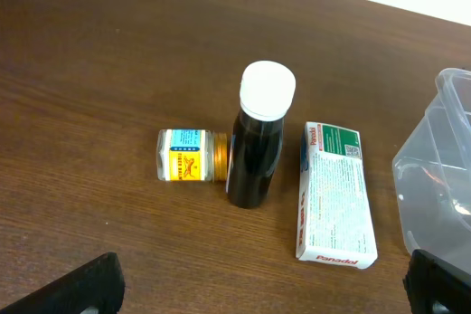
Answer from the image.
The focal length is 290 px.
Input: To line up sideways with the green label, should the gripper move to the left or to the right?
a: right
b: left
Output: a
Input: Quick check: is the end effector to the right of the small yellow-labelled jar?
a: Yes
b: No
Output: a
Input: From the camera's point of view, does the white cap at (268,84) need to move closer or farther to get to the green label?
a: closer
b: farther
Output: b
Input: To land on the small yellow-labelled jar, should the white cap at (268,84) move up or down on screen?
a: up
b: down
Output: b
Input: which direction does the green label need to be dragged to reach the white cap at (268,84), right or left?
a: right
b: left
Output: b
